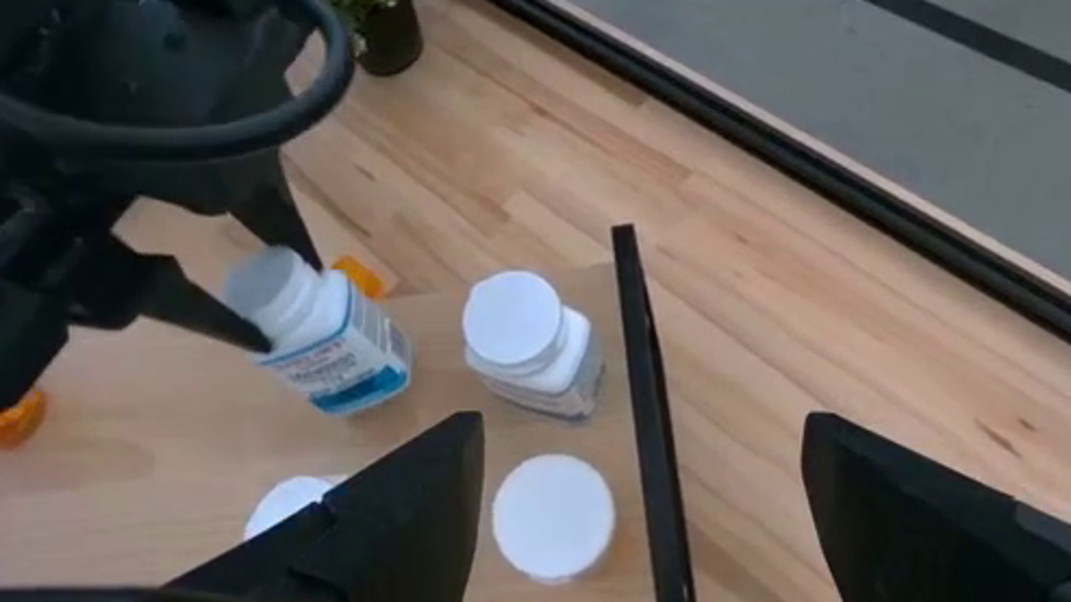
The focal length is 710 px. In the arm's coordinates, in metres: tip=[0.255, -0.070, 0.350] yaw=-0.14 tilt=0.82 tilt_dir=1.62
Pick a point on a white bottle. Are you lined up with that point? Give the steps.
White bottle: pixel (342, 353)
Spot straight below the gripper: (720, 593)
Offset right in the picture ≈ -0.150 m
Offset up in the picture ≈ 0.085 m
Picture right, in the arm's axes = (cos(yaw), sin(yaw)) = (cos(-0.14), sin(-0.14)) = (0.990, -0.140)
Picture up, in the arm's axes = (-sin(yaw), cos(yaw)) = (0.140, 0.990)
Move = offset right × picture right + offset up × picture up = -0.150 × (0.990, -0.140) + 0.085 × (0.140, 0.990) = (-0.137, 0.105) m
Goal = tip + move = (0.255, -0.070) + (-0.137, 0.105) = (0.118, 0.035) m
Length of the move = √((-0.137)² + 0.105²) = 0.173 m
Lined up (within 0.02 m)? 0.173 ≥ 0.02, so no
